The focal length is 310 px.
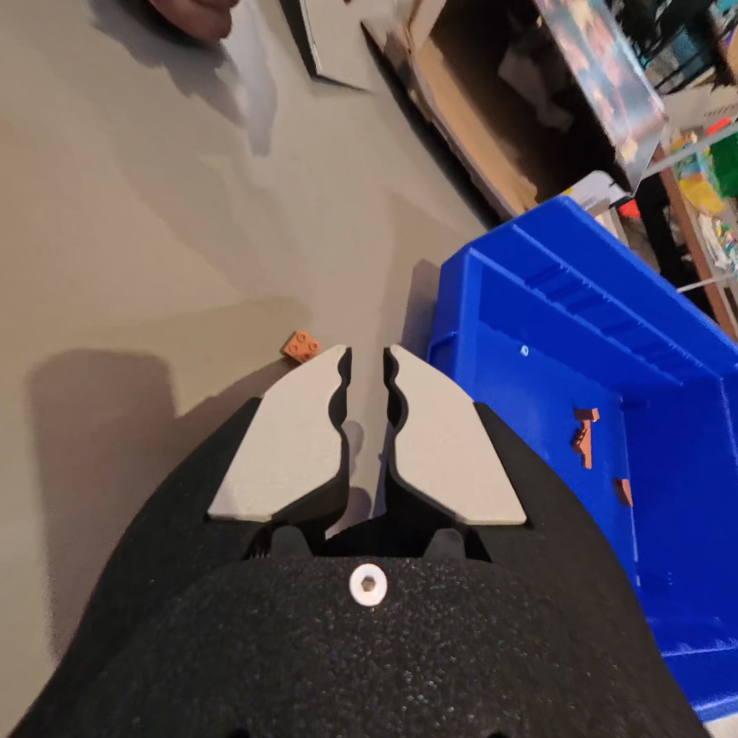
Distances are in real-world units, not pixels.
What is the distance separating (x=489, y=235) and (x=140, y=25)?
0.234 meters

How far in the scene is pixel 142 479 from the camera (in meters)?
0.134

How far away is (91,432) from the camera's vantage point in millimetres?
129

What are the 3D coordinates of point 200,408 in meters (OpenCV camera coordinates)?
(-0.082, 0.019, 0.150)

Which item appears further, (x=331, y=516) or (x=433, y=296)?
(x=433, y=296)

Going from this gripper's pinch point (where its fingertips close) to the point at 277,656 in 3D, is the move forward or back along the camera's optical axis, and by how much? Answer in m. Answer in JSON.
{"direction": "back", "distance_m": 0.102}

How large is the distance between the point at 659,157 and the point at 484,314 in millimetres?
1557

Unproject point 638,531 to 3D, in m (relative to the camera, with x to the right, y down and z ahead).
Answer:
(0.256, 0.155, 0.295)

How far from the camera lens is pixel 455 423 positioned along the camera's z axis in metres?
0.087

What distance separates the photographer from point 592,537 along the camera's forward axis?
0.061 meters

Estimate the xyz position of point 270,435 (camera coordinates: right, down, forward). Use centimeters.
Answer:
(-2.6, 1.8, 8.2)

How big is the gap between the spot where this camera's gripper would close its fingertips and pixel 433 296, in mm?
121

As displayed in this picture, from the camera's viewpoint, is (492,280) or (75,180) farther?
(492,280)

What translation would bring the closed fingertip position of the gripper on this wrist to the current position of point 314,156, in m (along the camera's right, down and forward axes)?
(-0.037, -0.141, 0.073)

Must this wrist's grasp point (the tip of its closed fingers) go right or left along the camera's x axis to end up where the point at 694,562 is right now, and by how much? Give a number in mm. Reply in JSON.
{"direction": "right", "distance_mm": 272}

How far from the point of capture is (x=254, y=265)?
179 mm

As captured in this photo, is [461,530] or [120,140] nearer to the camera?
[461,530]

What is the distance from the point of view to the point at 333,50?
23.6cm

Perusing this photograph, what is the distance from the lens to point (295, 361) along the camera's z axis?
0.178 metres

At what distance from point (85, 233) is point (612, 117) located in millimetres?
432

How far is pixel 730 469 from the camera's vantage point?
0.843ft

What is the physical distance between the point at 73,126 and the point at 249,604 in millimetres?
223

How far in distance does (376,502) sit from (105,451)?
13.4 centimetres

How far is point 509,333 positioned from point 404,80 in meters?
0.232

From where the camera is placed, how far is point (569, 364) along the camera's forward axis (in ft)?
0.982

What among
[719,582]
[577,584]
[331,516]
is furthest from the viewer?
[719,582]

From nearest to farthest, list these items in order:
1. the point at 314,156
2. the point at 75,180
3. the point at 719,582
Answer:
the point at 75,180, the point at 314,156, the point at 719,582
